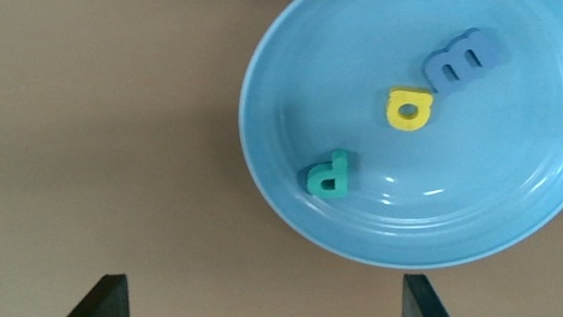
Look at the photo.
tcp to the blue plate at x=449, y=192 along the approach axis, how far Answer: The blue plate at x=449, y=192 is 4.9 in ahead.
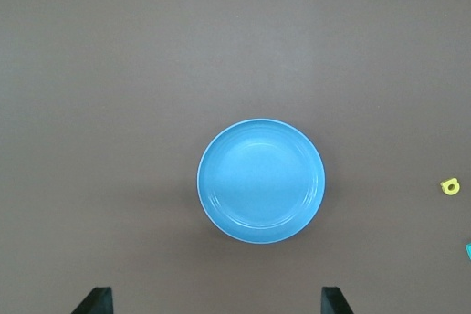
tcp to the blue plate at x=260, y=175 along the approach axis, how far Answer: The blue plate at x=260, y=175 is 15.8 in ahead.
